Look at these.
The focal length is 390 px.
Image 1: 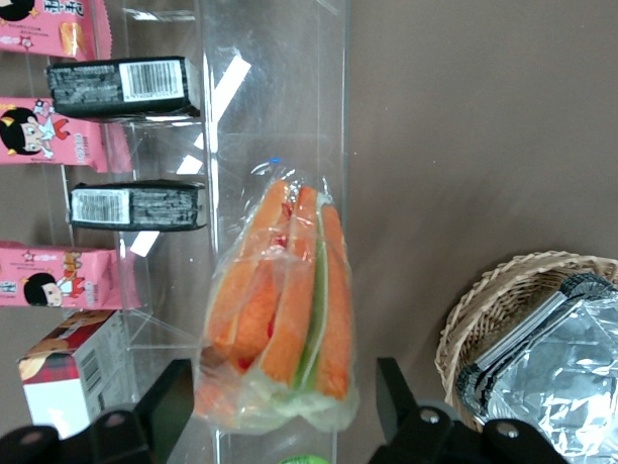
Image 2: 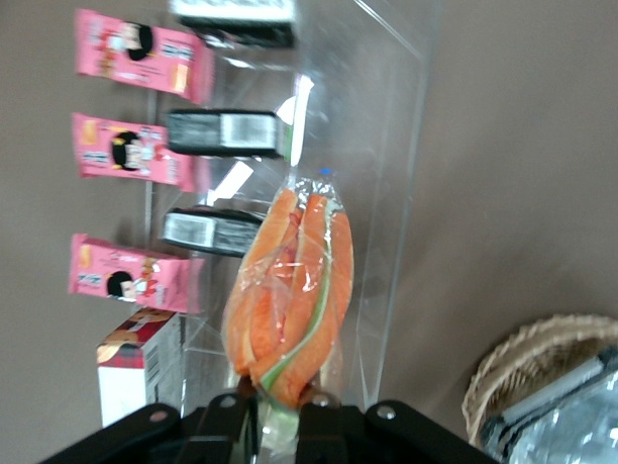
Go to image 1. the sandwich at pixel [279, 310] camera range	0.138 m
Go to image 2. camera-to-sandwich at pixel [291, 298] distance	0.139 m
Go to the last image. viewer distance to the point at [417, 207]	0.386 m
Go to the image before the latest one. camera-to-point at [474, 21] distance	0.340 m
